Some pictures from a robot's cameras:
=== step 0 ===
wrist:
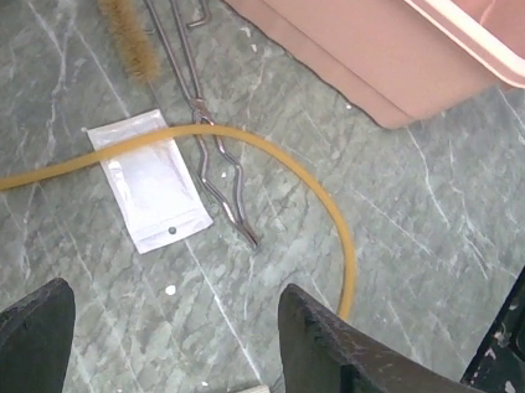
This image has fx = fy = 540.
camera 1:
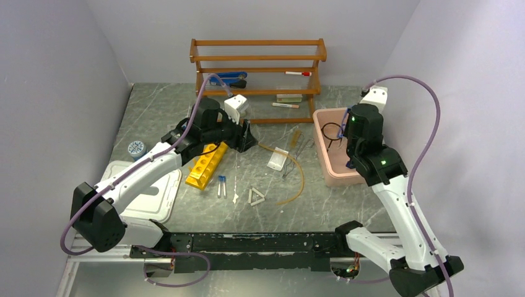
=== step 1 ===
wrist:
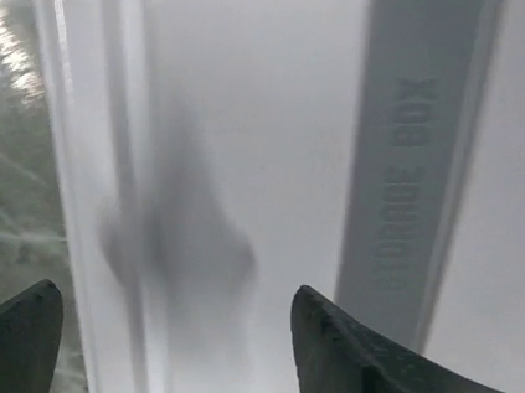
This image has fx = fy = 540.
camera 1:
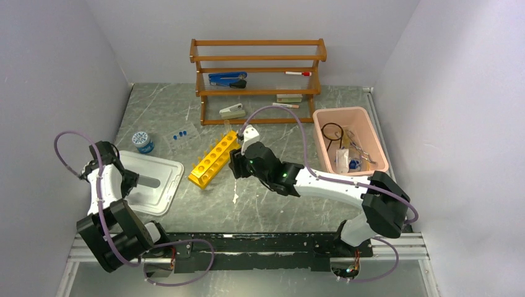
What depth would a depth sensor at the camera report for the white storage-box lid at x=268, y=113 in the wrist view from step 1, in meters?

That's 0.170 meters.

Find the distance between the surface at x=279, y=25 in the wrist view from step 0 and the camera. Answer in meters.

About 0.437 meters.

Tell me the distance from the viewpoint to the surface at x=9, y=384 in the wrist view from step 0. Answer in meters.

It's 0.090 meters away.

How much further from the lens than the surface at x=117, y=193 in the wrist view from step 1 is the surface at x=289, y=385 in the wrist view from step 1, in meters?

My estimate is 0.038 meters.

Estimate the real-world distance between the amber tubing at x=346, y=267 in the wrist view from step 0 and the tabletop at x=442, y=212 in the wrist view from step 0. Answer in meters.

I get 0.112 meters.

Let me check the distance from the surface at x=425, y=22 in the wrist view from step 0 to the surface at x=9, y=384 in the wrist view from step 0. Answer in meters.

Looks like 0.329 meters.

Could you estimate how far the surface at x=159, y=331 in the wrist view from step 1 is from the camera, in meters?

I'd say 0.192 meters.

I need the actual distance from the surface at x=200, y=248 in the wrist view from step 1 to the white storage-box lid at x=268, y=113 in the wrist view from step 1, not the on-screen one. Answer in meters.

Close to 0.053 meters.

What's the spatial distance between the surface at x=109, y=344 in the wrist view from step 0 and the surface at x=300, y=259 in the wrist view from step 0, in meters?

Close to 0.156 meters.

